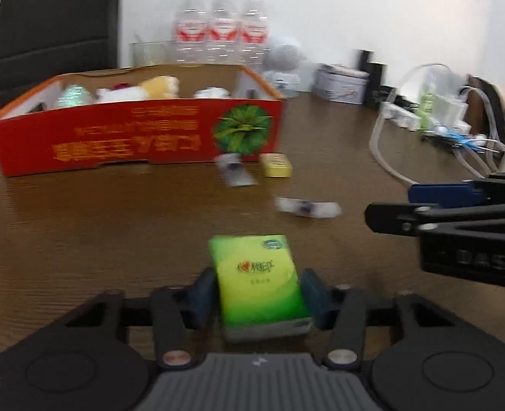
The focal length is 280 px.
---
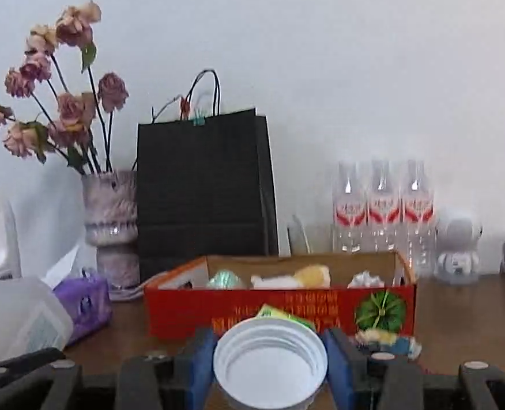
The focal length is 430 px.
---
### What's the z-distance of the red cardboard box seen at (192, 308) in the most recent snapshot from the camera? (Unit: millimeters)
Approximately 499 mm.

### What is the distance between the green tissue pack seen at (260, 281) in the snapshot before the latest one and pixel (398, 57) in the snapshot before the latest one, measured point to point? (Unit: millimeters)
Close to 769 mm.

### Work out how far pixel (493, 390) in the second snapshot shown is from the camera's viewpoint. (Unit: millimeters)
It's about 74 mm away.

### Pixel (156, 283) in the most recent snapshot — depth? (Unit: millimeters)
Pixel (156, 283) in the most recent snapshot sits about 543 mm away.

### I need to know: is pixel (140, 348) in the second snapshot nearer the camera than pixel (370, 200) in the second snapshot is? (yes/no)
yes

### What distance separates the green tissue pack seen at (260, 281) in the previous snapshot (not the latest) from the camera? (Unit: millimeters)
Estimated at 140 mm.

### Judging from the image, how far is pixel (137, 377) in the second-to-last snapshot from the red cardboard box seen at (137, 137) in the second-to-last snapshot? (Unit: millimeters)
I get 241 mm.

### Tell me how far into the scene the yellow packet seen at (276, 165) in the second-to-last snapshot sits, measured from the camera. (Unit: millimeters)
Depth: 276 mm.

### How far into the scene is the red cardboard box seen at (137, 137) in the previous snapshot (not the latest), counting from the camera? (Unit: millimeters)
251 mm from the camera.

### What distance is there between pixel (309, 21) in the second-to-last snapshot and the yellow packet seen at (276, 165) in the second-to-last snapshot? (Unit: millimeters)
Just about 468 mm.

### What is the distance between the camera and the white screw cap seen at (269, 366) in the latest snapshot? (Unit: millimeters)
Somewhere near 115 mm.

